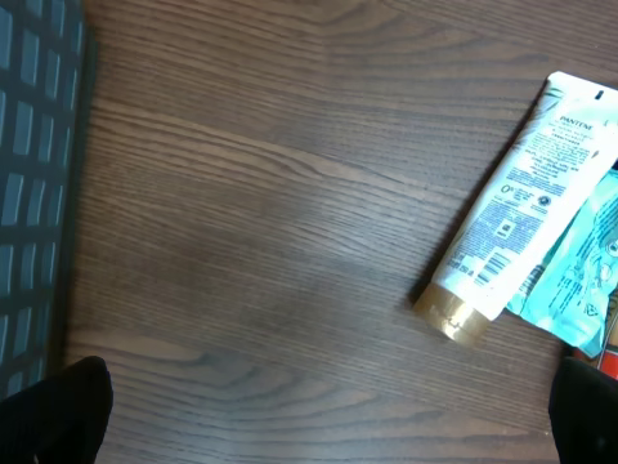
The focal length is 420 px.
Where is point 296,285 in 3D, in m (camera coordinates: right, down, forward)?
(-0.009, 0.040, 0.312)

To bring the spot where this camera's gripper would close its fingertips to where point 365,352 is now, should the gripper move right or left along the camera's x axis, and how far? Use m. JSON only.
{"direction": "right", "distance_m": 0.040}

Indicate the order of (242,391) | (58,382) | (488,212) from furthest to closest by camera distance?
1. (242,391)
2. (488,212)
3. (58,382)

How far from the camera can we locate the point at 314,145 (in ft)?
1.026

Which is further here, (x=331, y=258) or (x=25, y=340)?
(x=331, y=258)

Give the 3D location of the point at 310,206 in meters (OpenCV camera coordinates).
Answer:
(0.002, -0.019, 0.312)

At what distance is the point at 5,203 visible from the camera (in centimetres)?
21.4

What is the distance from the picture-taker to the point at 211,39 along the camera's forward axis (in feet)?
1.026

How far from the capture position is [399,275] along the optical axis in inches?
12.28

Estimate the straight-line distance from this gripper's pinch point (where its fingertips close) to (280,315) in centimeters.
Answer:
22.0

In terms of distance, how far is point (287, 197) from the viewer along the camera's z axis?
312 mm

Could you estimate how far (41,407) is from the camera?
2.96 inches

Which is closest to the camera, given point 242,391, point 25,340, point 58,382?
point 58,382

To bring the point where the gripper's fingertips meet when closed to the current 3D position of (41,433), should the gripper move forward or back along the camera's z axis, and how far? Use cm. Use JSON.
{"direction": "back", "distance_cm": 2.0}

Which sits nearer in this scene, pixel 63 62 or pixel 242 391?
pixel 63 62

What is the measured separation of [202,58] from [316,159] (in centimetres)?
11.2

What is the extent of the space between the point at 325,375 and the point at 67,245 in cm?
20.9

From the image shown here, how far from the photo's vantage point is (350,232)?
1.024 feet

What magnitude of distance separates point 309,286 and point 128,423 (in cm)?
16.8

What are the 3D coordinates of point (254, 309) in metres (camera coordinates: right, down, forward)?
(-0.040, 0.058, 0.312)

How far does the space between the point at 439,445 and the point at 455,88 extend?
0.889ft

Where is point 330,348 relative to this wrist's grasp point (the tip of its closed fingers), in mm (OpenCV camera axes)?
(14, 53, 216)

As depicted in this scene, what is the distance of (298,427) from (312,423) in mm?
11

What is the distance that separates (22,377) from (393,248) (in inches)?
10.03

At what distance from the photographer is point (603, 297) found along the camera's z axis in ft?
0.893

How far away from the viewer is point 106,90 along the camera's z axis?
0.312 meters

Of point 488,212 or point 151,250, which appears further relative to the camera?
point 151,250
